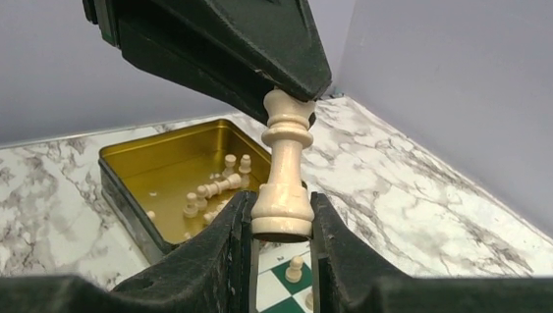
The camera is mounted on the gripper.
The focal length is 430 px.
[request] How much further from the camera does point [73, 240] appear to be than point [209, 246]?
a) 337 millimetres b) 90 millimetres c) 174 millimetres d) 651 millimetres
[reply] a)
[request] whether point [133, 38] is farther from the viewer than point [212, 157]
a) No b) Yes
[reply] a)
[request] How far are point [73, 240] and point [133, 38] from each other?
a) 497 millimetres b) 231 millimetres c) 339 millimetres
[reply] c)
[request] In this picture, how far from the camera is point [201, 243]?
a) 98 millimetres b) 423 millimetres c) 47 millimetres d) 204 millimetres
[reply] a)
